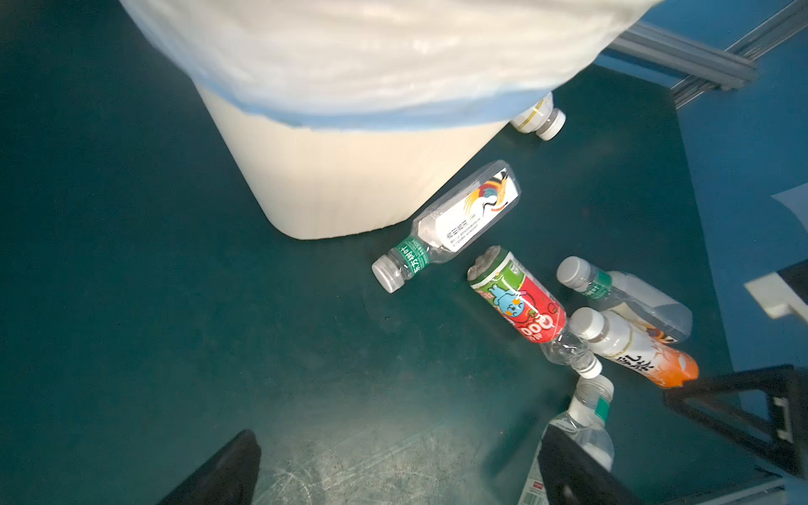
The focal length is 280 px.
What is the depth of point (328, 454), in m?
0.302
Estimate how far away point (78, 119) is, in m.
0.289
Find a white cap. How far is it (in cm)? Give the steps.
Position in the image: (385, 270)
Opposite edges: (377, 260), (399, 287)
Size in pixels = sqrt((399 - 377)^2 + (287 - 260)^2) = 35 px
Real size ≈ 3.9 cm
Depth = focal length * real size / size in pixels = 280 * 3.9 / 35 = 31.2 cm
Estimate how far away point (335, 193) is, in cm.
20.9
